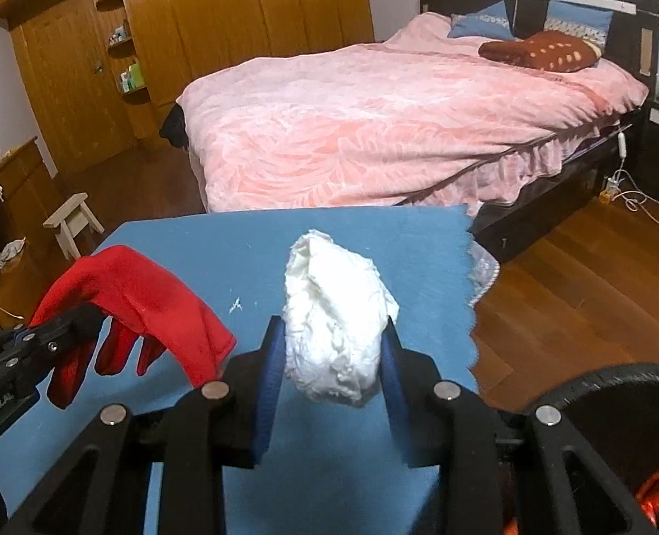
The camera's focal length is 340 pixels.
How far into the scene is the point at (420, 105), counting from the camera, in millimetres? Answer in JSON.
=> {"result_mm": 716}
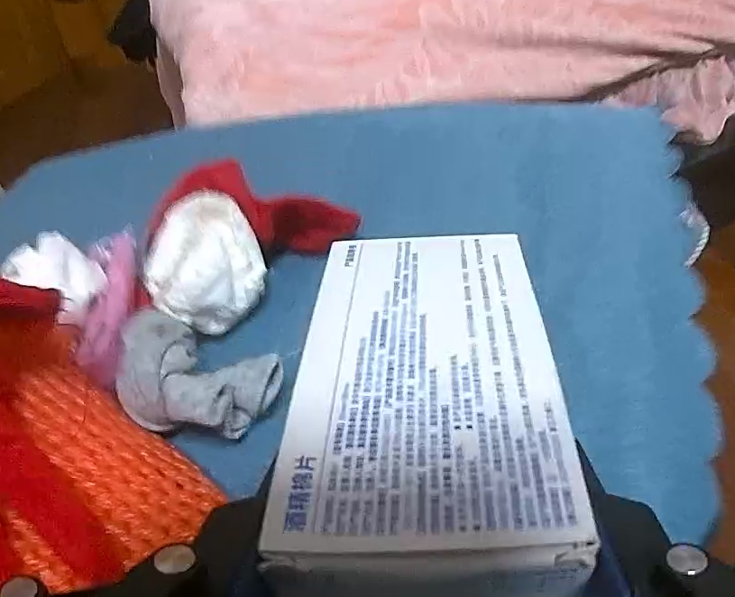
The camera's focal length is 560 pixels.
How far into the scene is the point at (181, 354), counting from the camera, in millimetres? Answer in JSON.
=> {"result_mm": 209}
